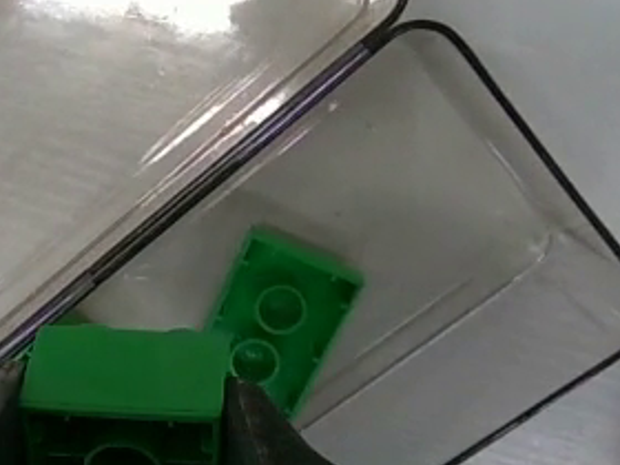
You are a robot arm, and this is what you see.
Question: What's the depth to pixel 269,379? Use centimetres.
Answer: 22.4

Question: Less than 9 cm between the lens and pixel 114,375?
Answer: no

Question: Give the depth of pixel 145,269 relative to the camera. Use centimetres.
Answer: 23.2

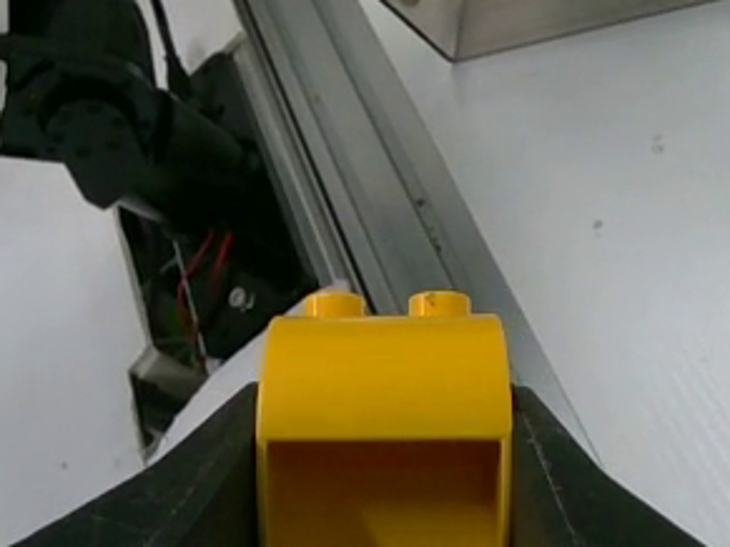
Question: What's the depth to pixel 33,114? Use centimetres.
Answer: 43.6

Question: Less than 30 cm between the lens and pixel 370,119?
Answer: no

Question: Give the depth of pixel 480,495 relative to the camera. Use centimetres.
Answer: 12.4

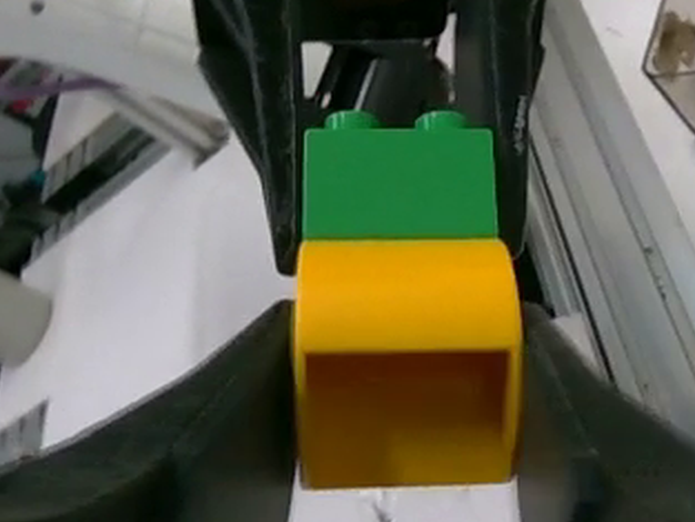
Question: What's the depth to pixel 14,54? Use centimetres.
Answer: 47.2

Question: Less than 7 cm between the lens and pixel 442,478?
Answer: no

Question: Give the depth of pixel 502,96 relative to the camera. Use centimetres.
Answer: 15.3

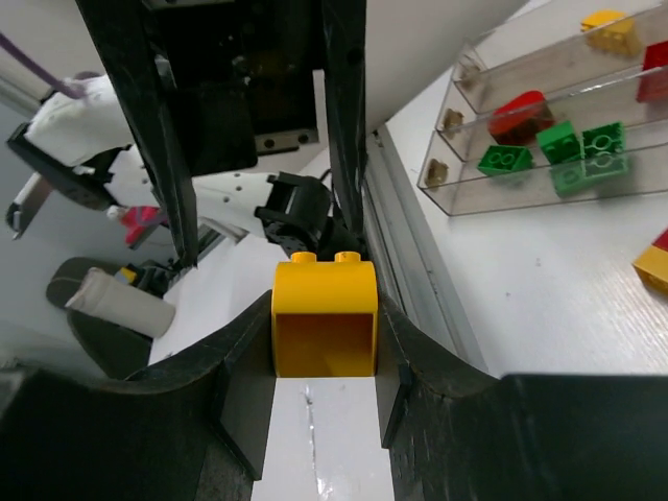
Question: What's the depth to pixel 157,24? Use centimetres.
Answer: 18.5

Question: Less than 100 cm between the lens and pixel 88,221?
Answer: no

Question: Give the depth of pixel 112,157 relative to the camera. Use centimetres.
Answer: 45.4

